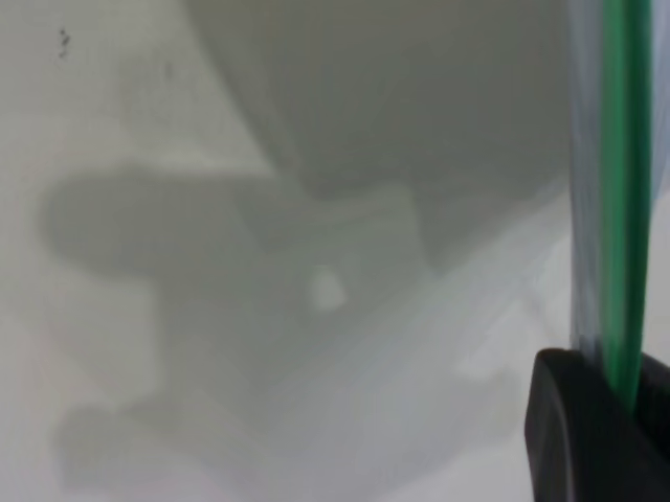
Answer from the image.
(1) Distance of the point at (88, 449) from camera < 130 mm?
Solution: No.
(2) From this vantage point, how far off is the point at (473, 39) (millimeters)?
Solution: 213 mm.
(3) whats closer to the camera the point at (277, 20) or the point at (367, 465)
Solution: The point at (277, 20).
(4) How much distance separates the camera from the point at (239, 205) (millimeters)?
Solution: 198 mm.
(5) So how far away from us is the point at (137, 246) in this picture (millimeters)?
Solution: 191 mm.
